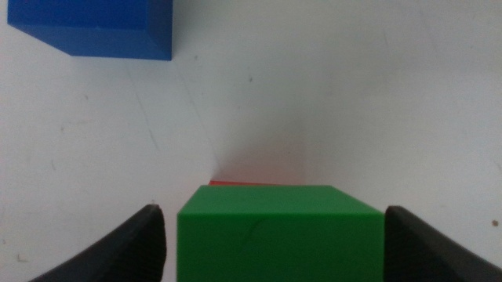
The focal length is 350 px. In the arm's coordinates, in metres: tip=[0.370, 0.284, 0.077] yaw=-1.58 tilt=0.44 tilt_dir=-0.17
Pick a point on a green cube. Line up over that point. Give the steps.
Green cube: pixel (263, 233)
Going straight down, the gripper lands at: (267, 238)
Gap right in the picture ≈ -0.004 m
Gap up in the picture ≈ 0.006 m
Picture right, in the arm's axes = (cos(yaw), sin(yaw)) = (cos(-1.58), sin(-1.58)) = (-0.009, -1.000)
Picture up, in the arm's axes = (-sin(yaw), cos(yaw)) = (1.000, -0.009)
Move = gap right × picture right + gap up × picture up = -0.004 × (-0.009, -1.000) + 0.006 × (1.000, -0.009) = (0.006, 0.004) m
New position = tip + move = (0.370, 0.284) + (0.006, 0.004) = (0.376, 0.288) m
Distance to move = √(0.006² + 0.004²) = 0.007 m
Lined up before moving (within 0.02 m)? 0.007 < 0.02, so yes
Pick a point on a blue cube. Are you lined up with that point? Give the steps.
Blue cube: pixel (115, 28)
Going straight down, the gripper lands at: (267, 238)
Gap right in the picture ≈ -0.053 m
Gap up in the picture ≈ 0.072 m
Picture right, in the arm's axes = (cos(yaw), sin(yaw)) = (cos(-1.58), sin(-1.58)) = (-0.009, -1.000)
Picture up, in the arm's axes = (-sin(yaw), cos(yaw)) = (1.000, -0.009)
Move = gap right × picture right + gap up × picture up = -0.053 × (-0.009, -1.000) + 0.072 × (1.000, -0.009) = (0.072, 0.052) m
New position = tip + move = (0.370, 0.284) + (0.072, 0.052) = (0.442, 0.336) m
Distance to move = √(0.072² + 0.052²) = 0.089 m
Lined up (within 0.02 m)? 0.089 ≥ 0.02, so no
